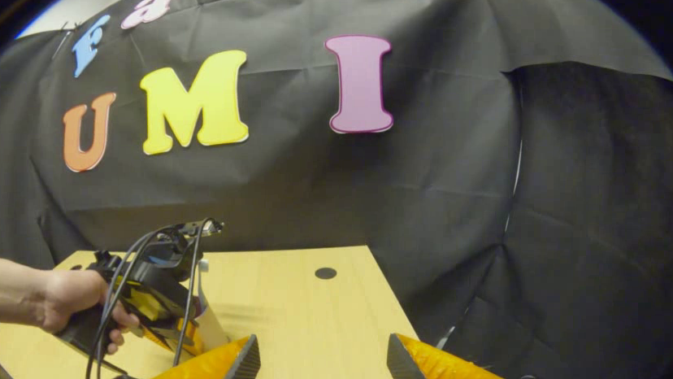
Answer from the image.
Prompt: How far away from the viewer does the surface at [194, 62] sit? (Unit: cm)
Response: Around 59.5cm

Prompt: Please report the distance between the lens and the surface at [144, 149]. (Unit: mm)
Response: Around 627mm

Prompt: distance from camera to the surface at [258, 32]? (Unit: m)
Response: Around 0.591m

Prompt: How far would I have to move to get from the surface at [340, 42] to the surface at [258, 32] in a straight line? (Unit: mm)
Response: Around 235mm

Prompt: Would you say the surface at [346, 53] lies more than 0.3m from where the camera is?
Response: Yes

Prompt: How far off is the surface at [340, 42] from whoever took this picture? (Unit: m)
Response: Around 0.592m

